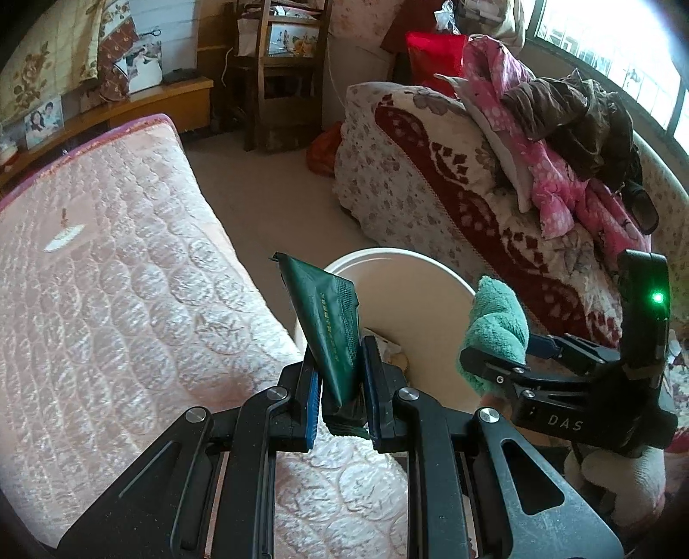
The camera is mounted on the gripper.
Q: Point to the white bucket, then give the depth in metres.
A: (435, 275), 0.37 m
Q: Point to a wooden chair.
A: (284, 65)
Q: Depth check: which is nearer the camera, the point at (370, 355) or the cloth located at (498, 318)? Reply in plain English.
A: The point at (370, 355) is closest.
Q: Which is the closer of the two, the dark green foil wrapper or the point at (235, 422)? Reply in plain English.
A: The point at (235, 422) is in front.
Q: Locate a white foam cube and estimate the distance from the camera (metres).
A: I can't spot any white foam cube.
